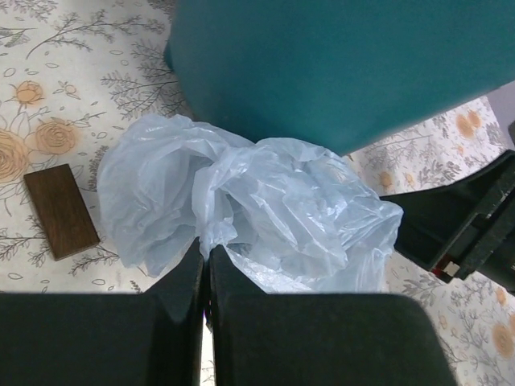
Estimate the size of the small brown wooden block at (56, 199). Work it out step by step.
True size ≈ 6.1 cm
Edge pixels: (44, 169), (78, 252)
Size in pixels = √((78 - 44)² + (252 - 169)²) = 90 px
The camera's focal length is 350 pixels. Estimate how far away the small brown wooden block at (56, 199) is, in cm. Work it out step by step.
Depth = focal length × true size / size in pixels = 350 × 6.1 / 90 = 23.7 cm
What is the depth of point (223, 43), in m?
0.217
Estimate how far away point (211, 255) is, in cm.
12.0
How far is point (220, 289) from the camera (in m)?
0.088
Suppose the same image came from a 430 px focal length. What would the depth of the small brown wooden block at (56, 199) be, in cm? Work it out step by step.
Depth = focal length × true size / size in pixels = 430 × 6.1 / 90 = 29.1 cm
